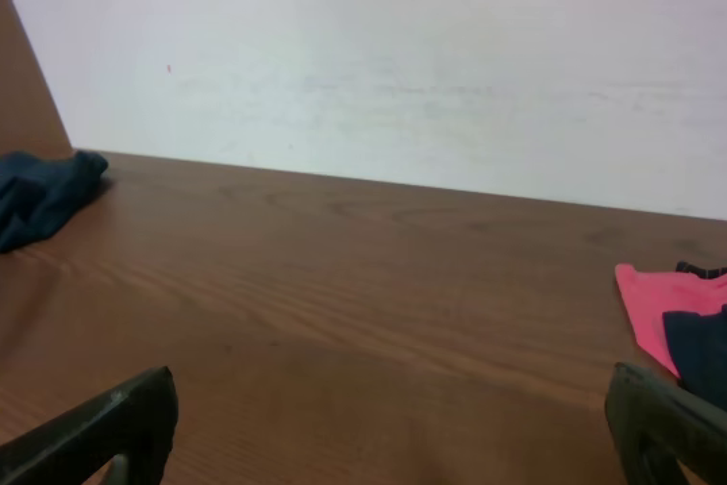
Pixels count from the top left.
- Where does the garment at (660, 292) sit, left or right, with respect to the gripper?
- right
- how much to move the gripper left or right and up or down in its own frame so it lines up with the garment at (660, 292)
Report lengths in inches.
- right 9.8 inches, down 5.4 inches
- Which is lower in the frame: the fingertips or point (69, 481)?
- point (69, 481)
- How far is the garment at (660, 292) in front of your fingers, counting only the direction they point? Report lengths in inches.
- 10.8 inches
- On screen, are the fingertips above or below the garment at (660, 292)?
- below
